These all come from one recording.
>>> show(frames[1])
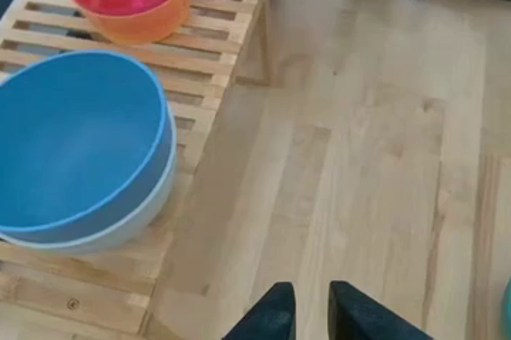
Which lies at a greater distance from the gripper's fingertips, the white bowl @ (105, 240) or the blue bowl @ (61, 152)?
The blue bowl
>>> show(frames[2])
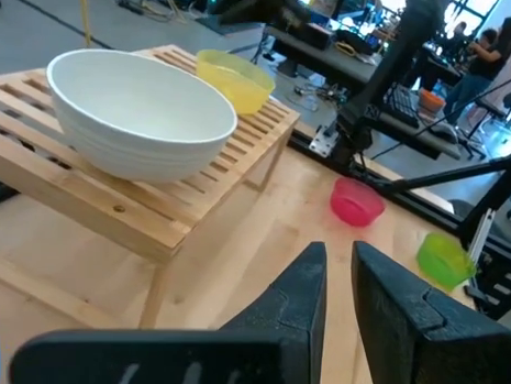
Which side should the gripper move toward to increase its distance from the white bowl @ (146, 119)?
Right
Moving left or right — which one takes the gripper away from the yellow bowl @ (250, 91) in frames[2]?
Right
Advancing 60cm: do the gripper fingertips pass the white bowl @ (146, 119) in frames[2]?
Yes
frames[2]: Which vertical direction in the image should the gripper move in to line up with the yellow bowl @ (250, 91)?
Up
